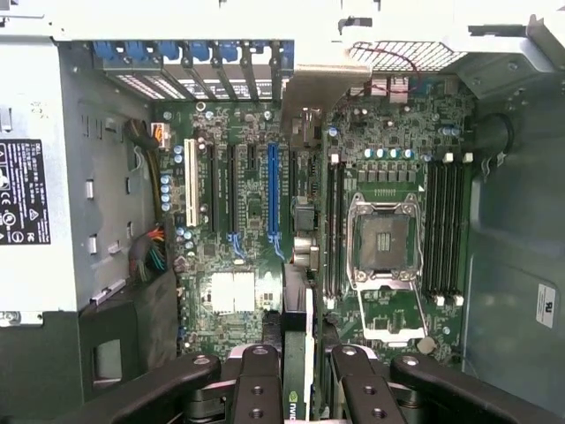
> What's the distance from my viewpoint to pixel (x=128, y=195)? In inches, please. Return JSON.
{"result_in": 11.8}
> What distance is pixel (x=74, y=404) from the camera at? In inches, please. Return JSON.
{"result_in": 8.9}
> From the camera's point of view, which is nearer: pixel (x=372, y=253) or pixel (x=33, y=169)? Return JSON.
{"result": "pixel (x=33, y=169)"}
